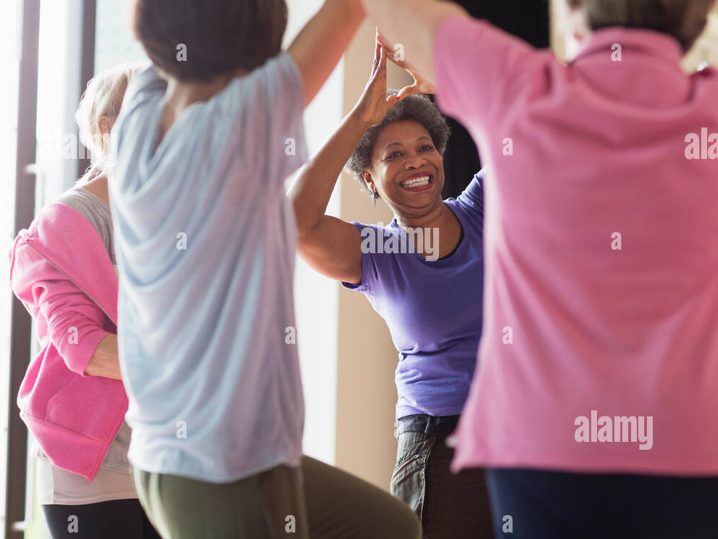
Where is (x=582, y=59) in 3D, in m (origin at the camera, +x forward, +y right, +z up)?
(1.16, 0.30, 0.28)

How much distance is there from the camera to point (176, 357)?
1325 mm

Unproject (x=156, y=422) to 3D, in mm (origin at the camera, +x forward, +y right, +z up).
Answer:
(1349, -310, -234)

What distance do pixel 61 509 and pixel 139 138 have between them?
100 cm

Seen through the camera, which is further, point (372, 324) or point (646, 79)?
point (372, 324)

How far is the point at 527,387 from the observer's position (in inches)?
44.0

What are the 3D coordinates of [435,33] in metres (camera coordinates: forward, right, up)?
(1.19, 0.11, 0.32)

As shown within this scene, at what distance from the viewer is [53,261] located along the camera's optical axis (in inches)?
77.3

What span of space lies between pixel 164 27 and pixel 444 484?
126cm

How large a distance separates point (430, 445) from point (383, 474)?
1.49 m

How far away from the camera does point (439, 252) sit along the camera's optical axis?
2.23 m

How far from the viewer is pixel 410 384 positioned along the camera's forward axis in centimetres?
217

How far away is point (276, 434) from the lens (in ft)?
4.28

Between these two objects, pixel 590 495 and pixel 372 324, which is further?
pixel 372 324

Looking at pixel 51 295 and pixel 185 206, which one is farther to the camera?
pixel 51 295

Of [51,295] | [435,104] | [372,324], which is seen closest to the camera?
[51,295]

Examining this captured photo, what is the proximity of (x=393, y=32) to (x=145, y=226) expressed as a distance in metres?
0.48

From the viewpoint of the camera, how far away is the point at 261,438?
1295mm

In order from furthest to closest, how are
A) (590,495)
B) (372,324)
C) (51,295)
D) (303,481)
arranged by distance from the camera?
(372,324)
(51,295)
(303,481)
(590,495)

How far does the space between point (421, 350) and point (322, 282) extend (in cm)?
140

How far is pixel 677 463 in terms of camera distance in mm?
1108

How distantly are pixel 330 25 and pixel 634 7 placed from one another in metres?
0.48

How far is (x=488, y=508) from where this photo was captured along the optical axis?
2106 millimetres
